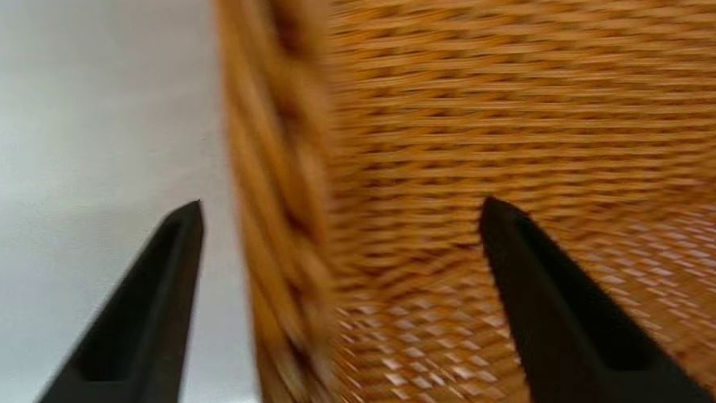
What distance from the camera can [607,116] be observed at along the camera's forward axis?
22.4 centimetres

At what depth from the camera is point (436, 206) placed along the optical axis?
20.0 cm

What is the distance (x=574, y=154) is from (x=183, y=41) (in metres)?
0.161

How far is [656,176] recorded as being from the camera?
0.830ft

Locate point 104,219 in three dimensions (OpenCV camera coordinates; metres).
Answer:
(-0.077, 0.005, 0.151)

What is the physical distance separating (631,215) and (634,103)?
2.15 inches

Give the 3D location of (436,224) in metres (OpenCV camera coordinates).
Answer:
(0.030, 0.009, 0.203)

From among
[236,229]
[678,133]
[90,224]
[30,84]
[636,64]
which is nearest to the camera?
[30,84]

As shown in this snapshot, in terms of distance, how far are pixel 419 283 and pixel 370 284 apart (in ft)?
0.066

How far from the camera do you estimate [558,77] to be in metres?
0.203

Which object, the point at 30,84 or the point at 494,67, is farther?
the point at 494,67

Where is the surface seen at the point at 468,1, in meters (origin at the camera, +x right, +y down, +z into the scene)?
(0.035, -0.063, 0.173)

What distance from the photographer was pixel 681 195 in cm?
26.6

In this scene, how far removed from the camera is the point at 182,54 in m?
0.144

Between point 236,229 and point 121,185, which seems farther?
point 236,229

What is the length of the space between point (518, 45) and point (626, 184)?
0.322 ft

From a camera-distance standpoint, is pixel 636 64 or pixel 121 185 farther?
pixel 636 64

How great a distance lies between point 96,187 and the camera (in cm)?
14.6

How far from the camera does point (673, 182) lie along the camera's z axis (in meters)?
0.261

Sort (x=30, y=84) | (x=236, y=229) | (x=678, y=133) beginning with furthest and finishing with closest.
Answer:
(x=678, y=133)
(x=236, y=229)
(x=30, y=84)

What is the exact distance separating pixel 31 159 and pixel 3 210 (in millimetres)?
17

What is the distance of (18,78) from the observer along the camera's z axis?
4.99 inches

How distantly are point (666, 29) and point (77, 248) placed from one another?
0.232 m
